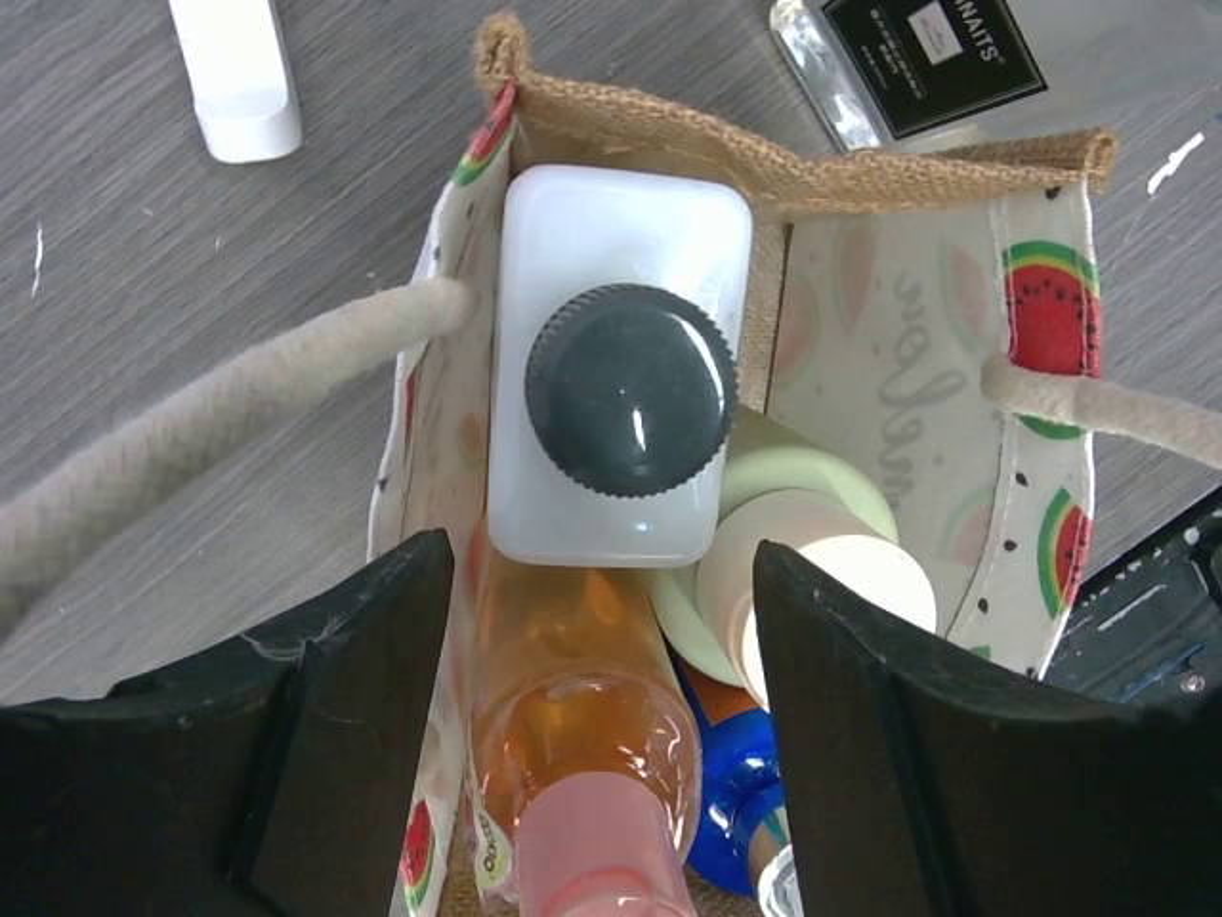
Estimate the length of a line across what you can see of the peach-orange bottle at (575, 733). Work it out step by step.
Actual span ≈ 4.8 cm
Opposite edges: (472, 733), (697, 733)
Span in the image = 697 - 472 = 225 px
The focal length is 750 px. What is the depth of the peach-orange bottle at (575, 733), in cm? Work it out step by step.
Depth = focal length * actual span / span in the image = 750 * 4.8 / 225 = 16.0 cm
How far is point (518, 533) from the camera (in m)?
0.14
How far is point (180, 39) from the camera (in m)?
0.23
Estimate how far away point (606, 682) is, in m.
0.16
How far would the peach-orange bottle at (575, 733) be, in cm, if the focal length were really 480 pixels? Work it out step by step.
Depth = focal length * actual span / span in the image = 480 * 4.8 / 225 = 10.2 cm
